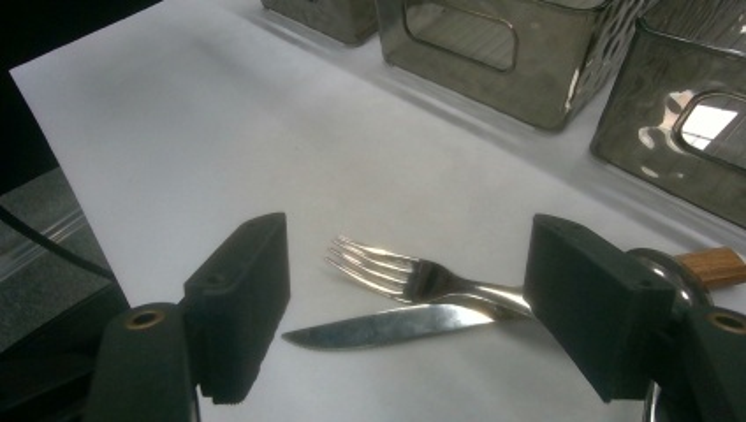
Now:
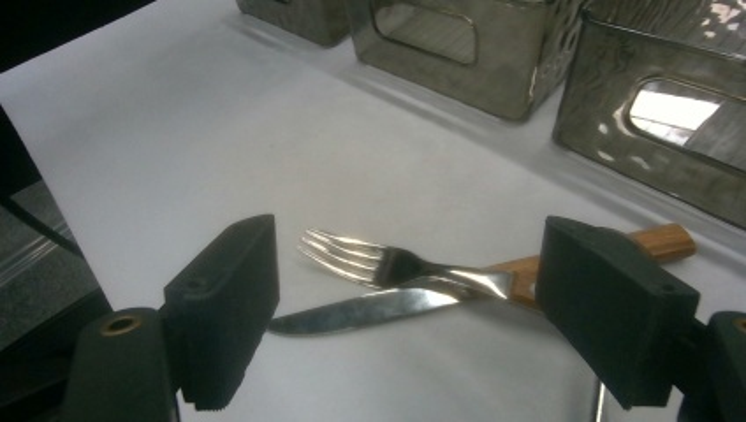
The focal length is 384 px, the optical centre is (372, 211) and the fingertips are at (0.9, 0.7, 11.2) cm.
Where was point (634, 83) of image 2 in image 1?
[689, 97]
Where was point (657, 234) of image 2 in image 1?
[706, 258]
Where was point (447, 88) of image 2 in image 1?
[479, 94]
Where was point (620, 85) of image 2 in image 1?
[671, 98]
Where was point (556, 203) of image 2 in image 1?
[594, 218]
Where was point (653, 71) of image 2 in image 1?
[713, 85]
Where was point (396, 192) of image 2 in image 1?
[426, 202]
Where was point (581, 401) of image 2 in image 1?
out of view
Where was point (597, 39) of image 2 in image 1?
[650, 49]
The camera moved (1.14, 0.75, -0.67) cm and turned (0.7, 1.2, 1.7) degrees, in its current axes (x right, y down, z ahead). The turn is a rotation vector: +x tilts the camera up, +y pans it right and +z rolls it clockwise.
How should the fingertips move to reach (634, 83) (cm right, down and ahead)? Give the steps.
Match in image 1: (689, 97)
Lens distortion: small
With the camera's turn undone = (689, 97) rotated by (-0.7, -1.2, -1.7) degrees = (671, 95)
Parallax in x = 671 - 634 = 37 px
Pixels from centre = 671 - 372 = 299 px
Depth = (focal length * move right - pixels from centre * move ahead) / parallax = (384 * 1.14 - 299 * (-0.67)) / 37 = (437.76 - (-200.33)) / 37 = 638.09 / 37 = 17.2 cm
Right of the camera: about 11.9 cm
Down from the camera: about -5.8 cm
From the fingertips = (right, down, depth) - fingertips = (11.9, -5.8, 17.2) - (0.9, 0.7, 11.2) = (11.0, -6.5, 6.0) cm
Would closing now pinch that exact spot? no
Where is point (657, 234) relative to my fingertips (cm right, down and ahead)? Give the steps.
Match in image 1: (706, 258)
Lens distortion: small
With the camera's turn undone = (706, 258) rotated by (-0.7, -1.2, -1.7) degrees = (694, 252)
Parallax in x = 694 - 657 = 37 px
Pixels from centre = 694 - 372 = 322 px
Depth = (focal length * move right - pixels from centre * move ahead) / parallax = (384 * 1.14 - 322 * (-0.67)) / 37 = (437.76 - (-215.74)) / 37 = 653.5 / 37 = 17.7 cm
Right of the camera: about 13.3 cm
Down from the camera: about 1.1 cm
From the fingertips = (right, down, depth) - fingertips = (13.3, 1.1, 17.7) - (0.9, 0.7, 11.2) = (12.4, 0.4, 6.5) cm
Would closing now pinch that exact spot? no
